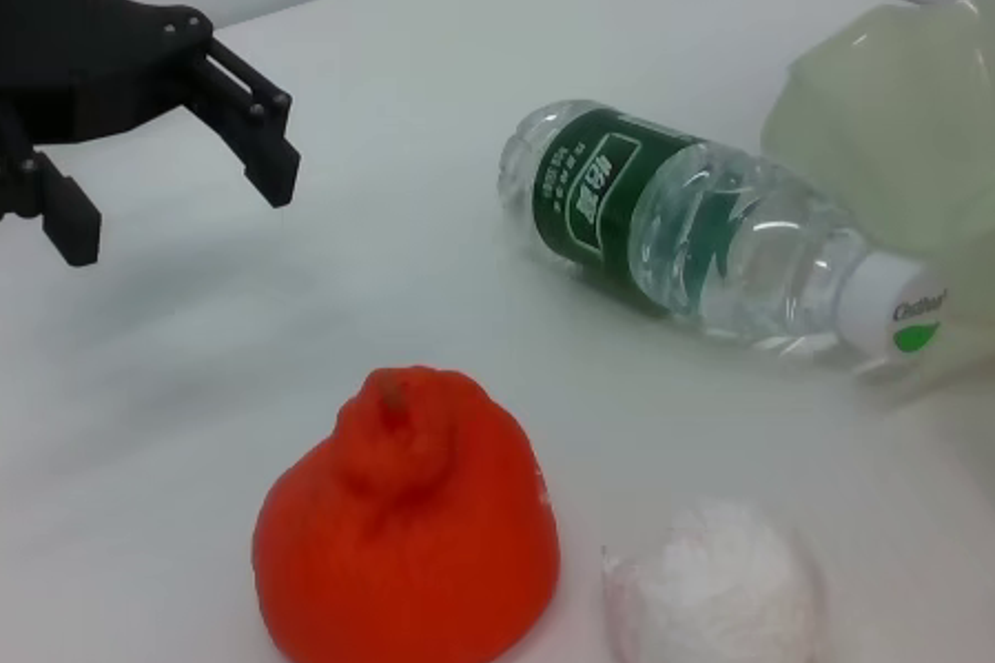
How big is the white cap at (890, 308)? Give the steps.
Physical span: about 3.0 cm
Endpoints: (841, 295), (940, 322)
Span in the image = sqrt((940 - 841)^2 + (322 - 295)^2) = 103 px
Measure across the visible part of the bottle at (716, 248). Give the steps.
Physical span: about 5.9 cm
Endpoints: (685, 317), (759, 158)
Span in the image = sqrt((759 - 685)^2 + (317 - 158)^2) = 175 px
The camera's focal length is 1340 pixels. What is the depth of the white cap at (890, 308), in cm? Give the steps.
Distance from the camera = focal length * physical span / span in the image = 1340 * 3.0 / 103 = 39.0 cm
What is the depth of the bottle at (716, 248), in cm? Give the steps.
Distance from the camera = focal length * physical span / span in the image = 1340 * 5.9 / 175 = 45.2 cm
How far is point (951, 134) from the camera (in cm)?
54.5
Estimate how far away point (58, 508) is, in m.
0.451
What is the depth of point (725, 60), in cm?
68.1
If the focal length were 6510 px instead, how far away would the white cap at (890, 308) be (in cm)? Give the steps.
Distance from the camera = focal length * physical span / span in the image = 6510 * 3.0 / 103 = 189.6 cm
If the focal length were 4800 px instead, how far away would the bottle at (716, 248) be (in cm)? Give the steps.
Distance from the camera = focal length * physical span / span in the image = 4800 * 5.9 / 175 = 161.8 cm
